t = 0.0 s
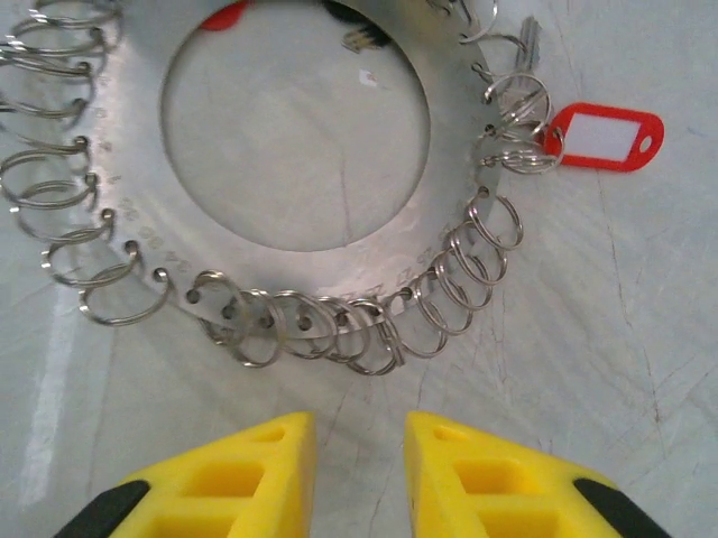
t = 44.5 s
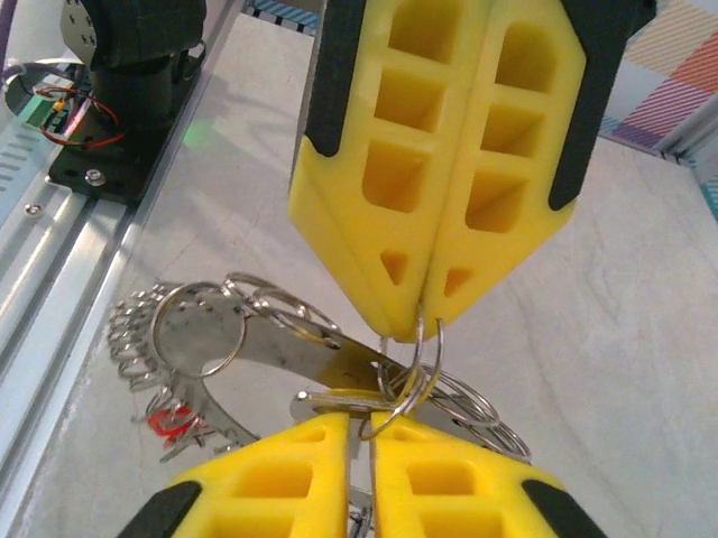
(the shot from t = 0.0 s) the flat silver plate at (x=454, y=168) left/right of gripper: Right
